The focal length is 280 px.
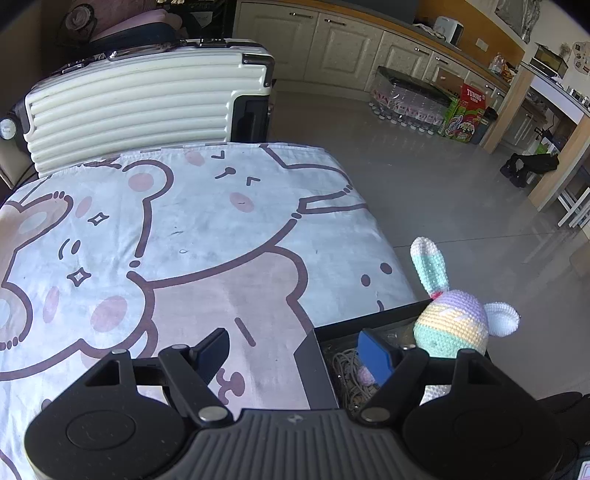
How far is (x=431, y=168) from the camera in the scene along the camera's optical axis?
0.953m

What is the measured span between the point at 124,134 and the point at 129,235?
0.708 feet

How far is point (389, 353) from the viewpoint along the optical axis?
0.103m

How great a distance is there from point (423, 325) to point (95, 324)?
0.343 metres

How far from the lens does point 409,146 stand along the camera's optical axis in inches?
40.53

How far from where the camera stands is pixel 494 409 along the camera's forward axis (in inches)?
2.05

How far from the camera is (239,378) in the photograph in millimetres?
247

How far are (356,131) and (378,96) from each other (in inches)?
13.83

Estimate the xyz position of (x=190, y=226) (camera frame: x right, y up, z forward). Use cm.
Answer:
(-13.6, 5.6, 34.1)

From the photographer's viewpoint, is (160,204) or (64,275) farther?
(160,204)

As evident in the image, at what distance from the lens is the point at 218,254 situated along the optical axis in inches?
12.79

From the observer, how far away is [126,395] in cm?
6.1

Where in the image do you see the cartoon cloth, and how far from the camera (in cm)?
(184, 228), 33.8 cm

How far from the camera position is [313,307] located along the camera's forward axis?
1.010ft

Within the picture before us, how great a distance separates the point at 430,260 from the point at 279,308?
17.6 centimetres

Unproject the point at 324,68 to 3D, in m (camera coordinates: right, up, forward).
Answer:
(0.145, 0.959, 1.054)

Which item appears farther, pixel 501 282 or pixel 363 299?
pixel 501 282

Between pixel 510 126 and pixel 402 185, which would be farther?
pixel 510 126

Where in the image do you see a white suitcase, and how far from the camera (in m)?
[147,103], 0.346 m
